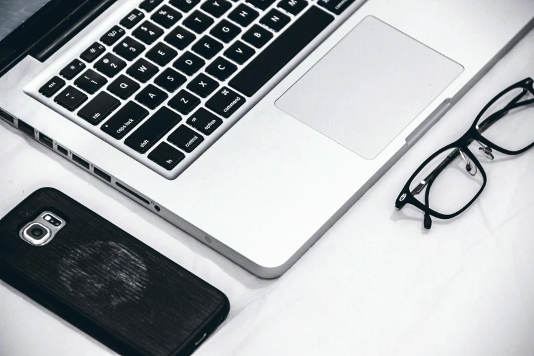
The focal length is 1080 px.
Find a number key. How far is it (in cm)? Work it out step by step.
Location: (129, 48)
Edges: (113, 49), (144, 48)
Size in the image = sqrt((144 - 113)^2 + (49 - 48)^2) = 31 px
Actual size: about 2.1 cm
Distance from the camera = focal length * actual size / size in the image = 1080 * 2.1 / 31 = 73.2 cm
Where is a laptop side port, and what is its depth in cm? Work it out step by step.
Location: (132, 193)
Edges: (115, 182), (149, 204)
Size in the image = sqrt((149 - 115)^2 + (204 - 182)^2) = 40 px
Actual size: about 2.7 cm
Distance from the camera = focal length * actual size / size in the image = 1080 * 2.7 / 40 = 72.9 cm
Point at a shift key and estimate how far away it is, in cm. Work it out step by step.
Location: (153, 129)
Edges: (129, 146), (174, 112)
Size in the image = sqrt((174 - 129)^2 + (146 - 112)^2) = 56 px
Actual size: about 3.7 cm
Distance from the camera = focal length * actual size / size in the image = 1080 * 3.7 / 56 = 71.4 cm
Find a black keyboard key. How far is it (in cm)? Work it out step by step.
Location: (281, 51)
Edges: (237, 89), (326, 13)
Size in the image = sqrt((326 - 237)^2 + (89 - 13)^2) = 117 px
Actual size: about 8.2 cm
Distance from the camera = focal length * actual size / size in the image = 1080 * 8.2 / 117 = 75.7 cm
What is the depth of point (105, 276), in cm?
67.3
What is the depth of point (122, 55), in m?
0.734
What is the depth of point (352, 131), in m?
0.719
